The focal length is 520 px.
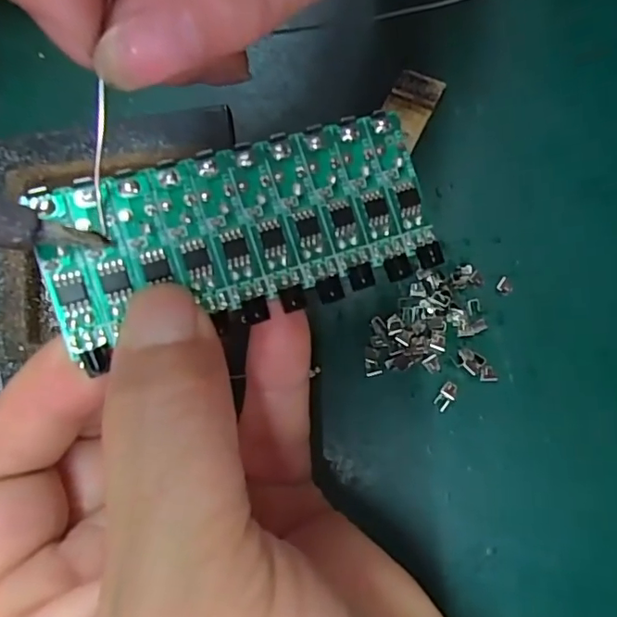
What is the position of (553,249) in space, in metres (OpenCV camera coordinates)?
(0.088, -0.021, 0.187)

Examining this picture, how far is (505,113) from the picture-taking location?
7.87 inches

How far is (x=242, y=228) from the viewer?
0.358 feet

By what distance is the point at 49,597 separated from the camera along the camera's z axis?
9.2 centimetres

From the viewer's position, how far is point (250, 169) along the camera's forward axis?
0.110m

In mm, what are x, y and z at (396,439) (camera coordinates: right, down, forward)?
(30, 44, 175)

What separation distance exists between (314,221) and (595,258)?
12.5 cm

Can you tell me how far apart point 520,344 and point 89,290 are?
0.141 m

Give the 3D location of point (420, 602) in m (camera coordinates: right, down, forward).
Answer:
(0.023, 0.060, 0.107)

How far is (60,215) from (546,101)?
0.596 feet

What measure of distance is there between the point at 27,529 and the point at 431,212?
0.517ft

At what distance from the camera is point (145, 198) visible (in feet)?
0.344

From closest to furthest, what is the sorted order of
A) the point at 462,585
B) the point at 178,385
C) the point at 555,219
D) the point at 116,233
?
the point at 178,385
the point at 116,233
the point at 462,585
the point at 555,219

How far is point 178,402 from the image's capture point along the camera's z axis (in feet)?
0.257

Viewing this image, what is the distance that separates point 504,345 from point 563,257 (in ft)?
0.129

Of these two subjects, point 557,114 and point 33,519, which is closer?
point 33,519

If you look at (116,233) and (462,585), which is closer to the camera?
(116,233)

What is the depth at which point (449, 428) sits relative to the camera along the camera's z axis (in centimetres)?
17.5

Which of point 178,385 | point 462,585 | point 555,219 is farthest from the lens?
point 555,219

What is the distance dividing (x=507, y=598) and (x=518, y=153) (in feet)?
0.501

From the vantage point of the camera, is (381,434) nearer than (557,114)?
Yes

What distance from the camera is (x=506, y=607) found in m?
0.162

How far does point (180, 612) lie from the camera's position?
66mm
